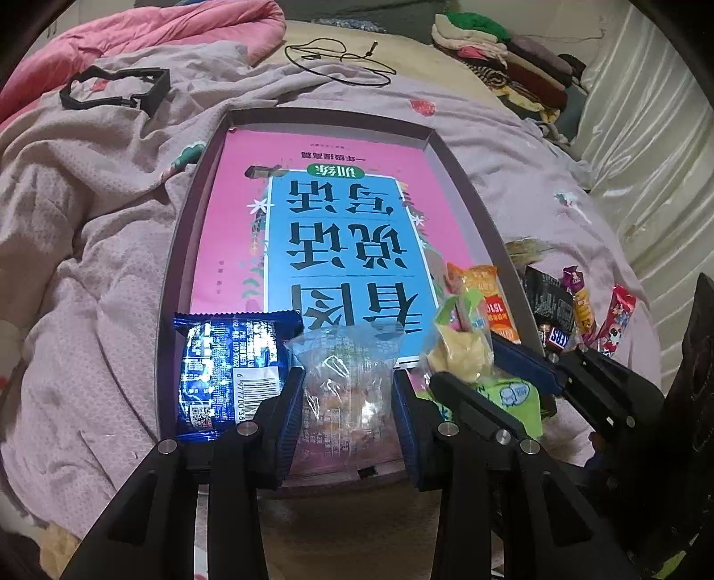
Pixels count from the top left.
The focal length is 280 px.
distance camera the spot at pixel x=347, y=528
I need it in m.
about 0.111 m

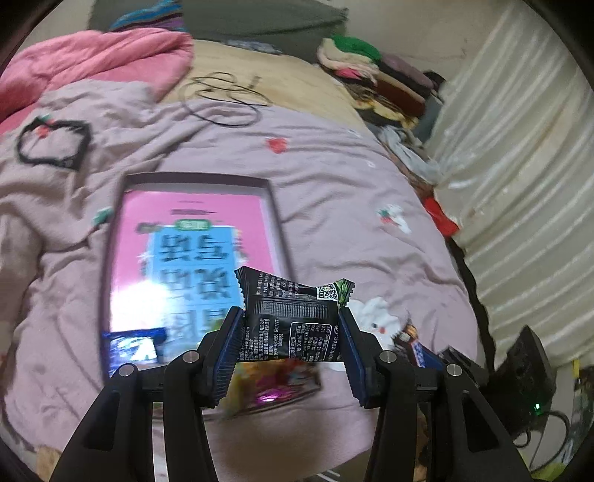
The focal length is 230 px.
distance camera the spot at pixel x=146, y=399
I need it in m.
about 0.059 m

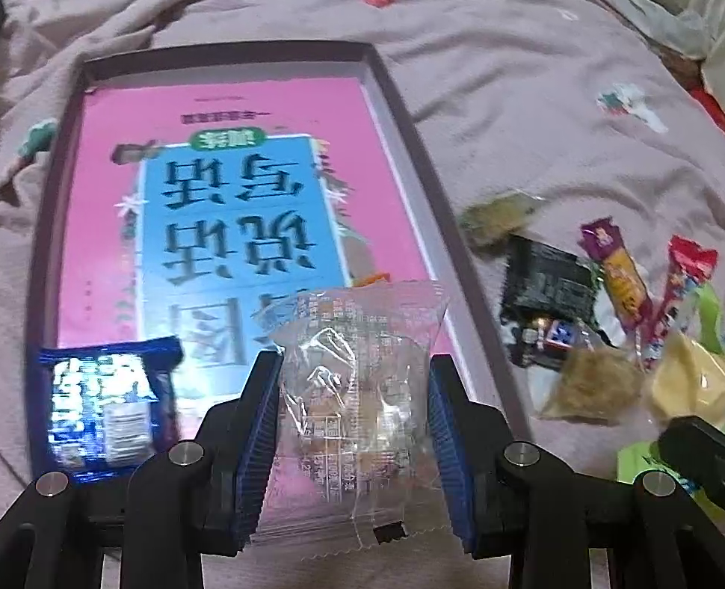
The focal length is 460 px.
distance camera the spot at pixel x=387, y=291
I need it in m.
about 0.128 m

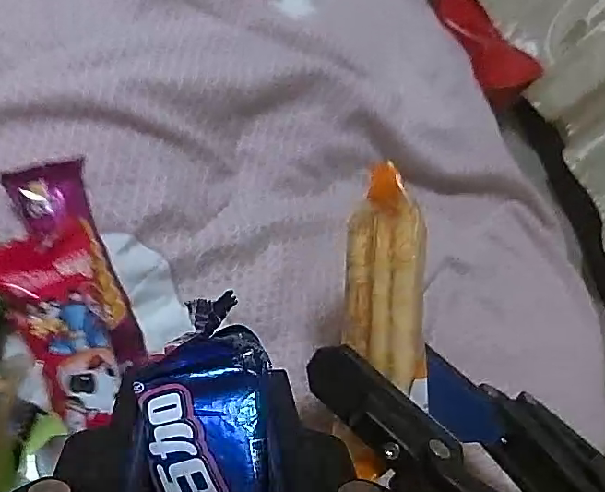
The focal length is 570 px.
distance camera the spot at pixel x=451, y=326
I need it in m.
about 0.305 m

